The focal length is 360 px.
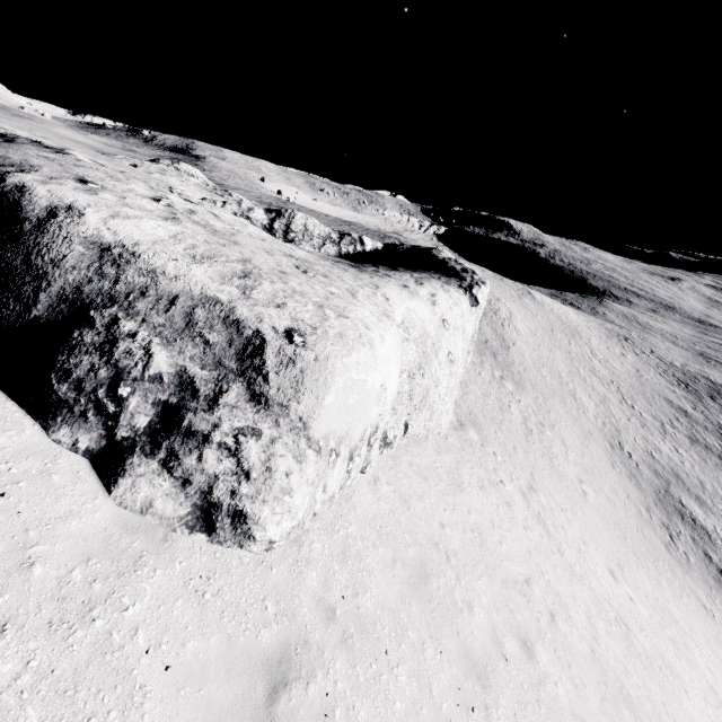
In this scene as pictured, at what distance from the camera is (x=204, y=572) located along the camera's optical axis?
516cm

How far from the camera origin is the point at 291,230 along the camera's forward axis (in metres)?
20.8

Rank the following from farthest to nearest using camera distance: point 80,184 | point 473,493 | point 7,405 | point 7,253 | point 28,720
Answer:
point 473,493 → point 80,184 → point 7,253 → point 7,405 → point 28,720

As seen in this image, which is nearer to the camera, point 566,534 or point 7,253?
point 7,253

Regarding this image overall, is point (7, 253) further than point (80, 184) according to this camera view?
No

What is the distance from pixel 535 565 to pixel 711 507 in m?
31.3

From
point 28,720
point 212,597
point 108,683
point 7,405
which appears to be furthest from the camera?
point 7,405

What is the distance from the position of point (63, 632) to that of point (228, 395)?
3.50 metres

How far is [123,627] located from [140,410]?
2967mm

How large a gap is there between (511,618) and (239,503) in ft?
24.9

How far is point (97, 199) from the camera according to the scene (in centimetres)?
729

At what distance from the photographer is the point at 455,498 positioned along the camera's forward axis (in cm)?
1259

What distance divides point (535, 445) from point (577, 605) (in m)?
14.6

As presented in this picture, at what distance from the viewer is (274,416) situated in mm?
6504

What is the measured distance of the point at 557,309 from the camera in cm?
5784

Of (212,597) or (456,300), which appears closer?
(212,597)

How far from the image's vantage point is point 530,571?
38.7ft

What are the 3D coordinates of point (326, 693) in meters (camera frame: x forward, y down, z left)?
(4.82, 4.44, 0.46)

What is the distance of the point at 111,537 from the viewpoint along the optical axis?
15.8ft

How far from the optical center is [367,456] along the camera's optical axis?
9.66m

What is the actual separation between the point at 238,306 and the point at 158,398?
2.18 m

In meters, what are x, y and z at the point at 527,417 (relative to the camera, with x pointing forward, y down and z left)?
(28.28, 4.46, -13.04)

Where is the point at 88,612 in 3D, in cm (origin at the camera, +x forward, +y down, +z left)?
(404, 281, 305)
